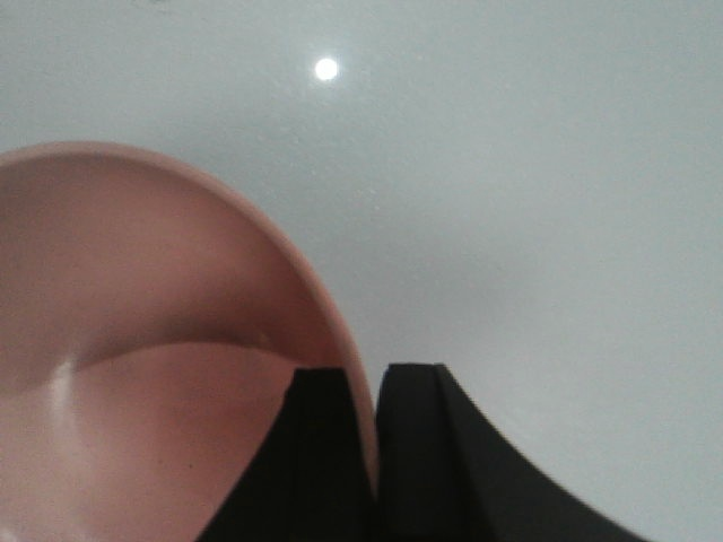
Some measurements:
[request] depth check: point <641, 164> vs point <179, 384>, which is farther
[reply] point <641, 164>
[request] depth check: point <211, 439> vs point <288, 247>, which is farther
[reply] point <288, 247>
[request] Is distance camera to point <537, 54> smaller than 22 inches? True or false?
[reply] true
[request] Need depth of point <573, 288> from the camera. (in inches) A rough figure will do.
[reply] 10 inches
